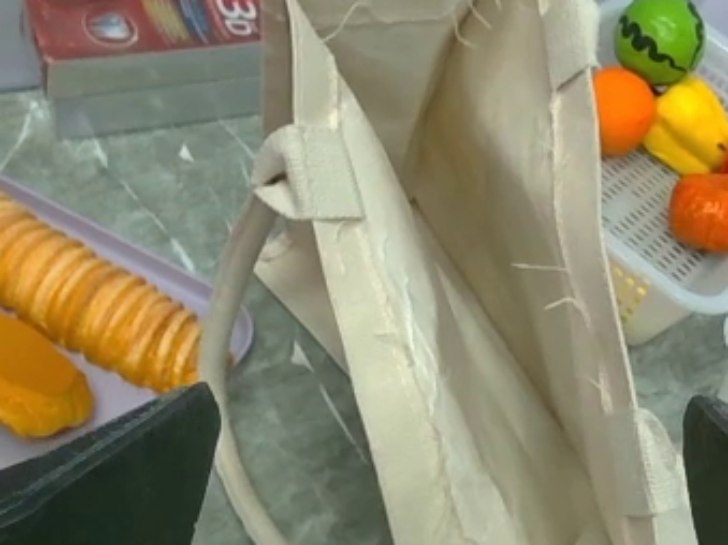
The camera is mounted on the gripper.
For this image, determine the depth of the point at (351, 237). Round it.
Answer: Approx. 14 in.
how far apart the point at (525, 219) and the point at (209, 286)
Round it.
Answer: Approx. 10 in.
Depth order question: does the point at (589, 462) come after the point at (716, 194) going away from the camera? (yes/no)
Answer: No.
